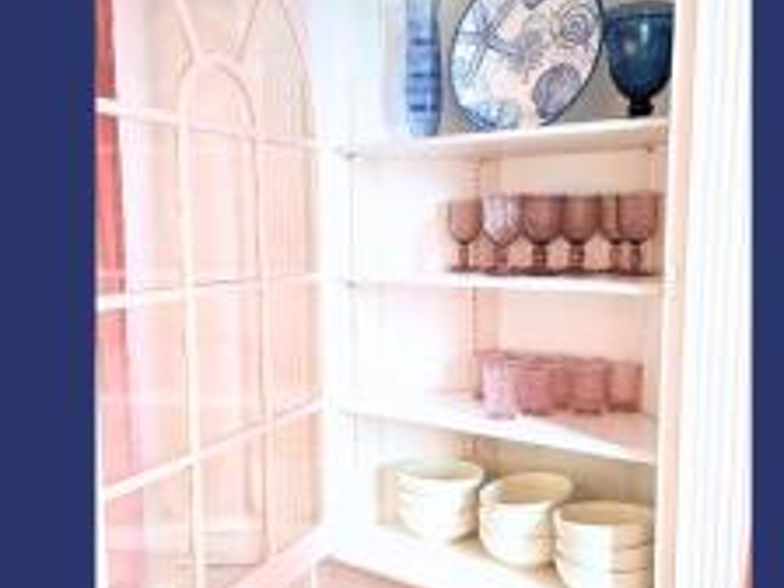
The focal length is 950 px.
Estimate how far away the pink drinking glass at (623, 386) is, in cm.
178.3
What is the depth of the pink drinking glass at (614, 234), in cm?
165.2
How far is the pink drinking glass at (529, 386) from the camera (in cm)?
174.1
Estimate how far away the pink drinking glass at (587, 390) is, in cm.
176.0
